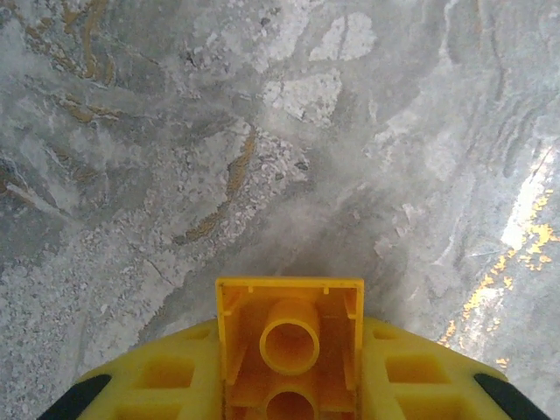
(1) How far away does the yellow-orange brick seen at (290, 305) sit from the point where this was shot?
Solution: approximately 7.7 cm
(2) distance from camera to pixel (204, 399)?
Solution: approximately 6.6 cm
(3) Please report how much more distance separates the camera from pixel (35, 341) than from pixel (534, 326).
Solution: approximately 2.2 cm
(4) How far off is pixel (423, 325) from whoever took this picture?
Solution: approximately 9.3 cm
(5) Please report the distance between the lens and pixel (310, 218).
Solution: approximately 9.4 cm
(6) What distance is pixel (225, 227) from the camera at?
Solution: approximately 9.8 cm
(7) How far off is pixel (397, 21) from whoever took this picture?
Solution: approximately 8.5 cm
